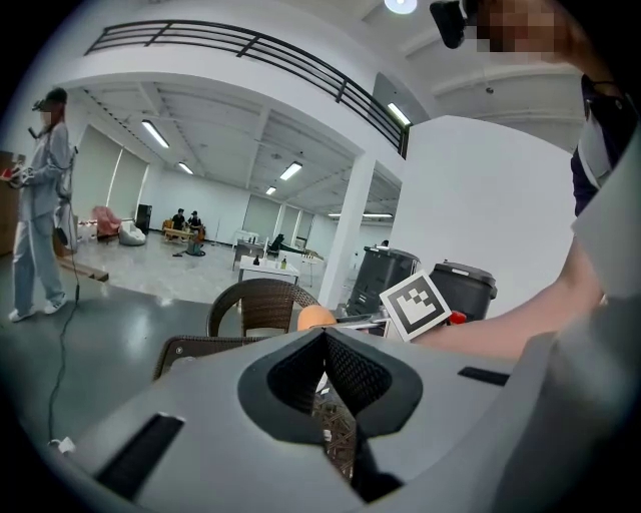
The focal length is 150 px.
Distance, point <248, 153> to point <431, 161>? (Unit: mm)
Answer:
3551mm
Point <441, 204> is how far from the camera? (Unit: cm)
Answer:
172.7cm
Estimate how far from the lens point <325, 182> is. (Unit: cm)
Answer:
370.0cm
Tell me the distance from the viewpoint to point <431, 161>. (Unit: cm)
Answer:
185.8cm
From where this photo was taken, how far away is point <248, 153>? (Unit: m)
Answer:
2.787m
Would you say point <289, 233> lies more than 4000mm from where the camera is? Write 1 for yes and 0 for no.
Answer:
1
